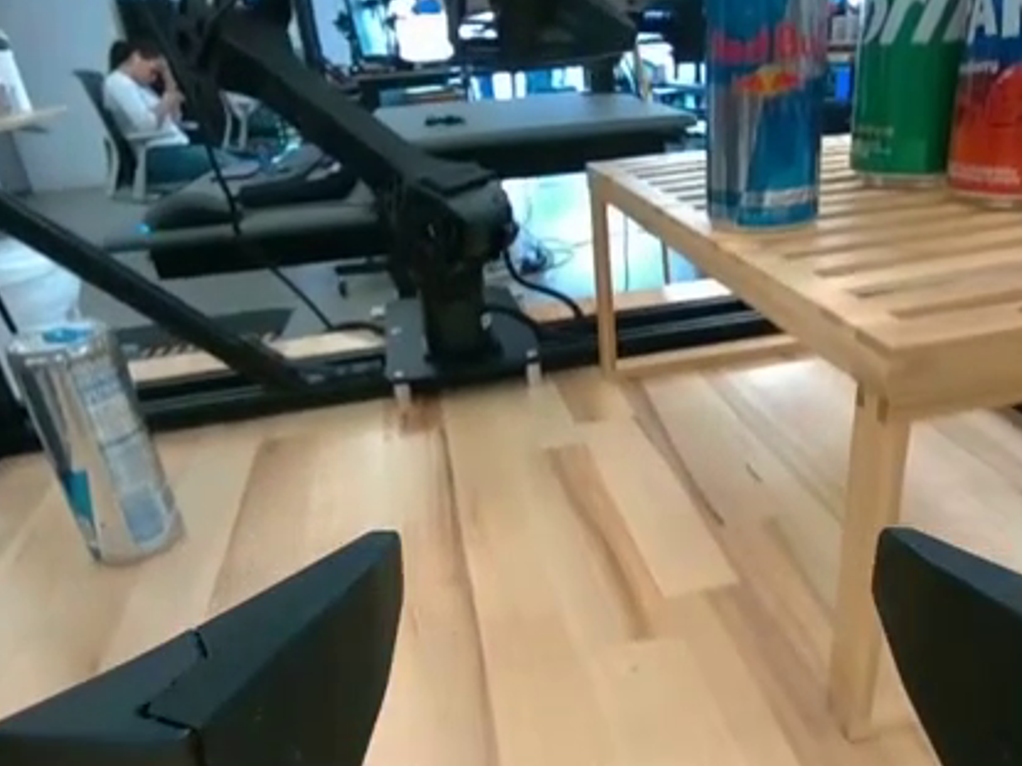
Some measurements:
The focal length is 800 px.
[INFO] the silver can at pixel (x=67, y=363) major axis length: 13.5 centimeters.
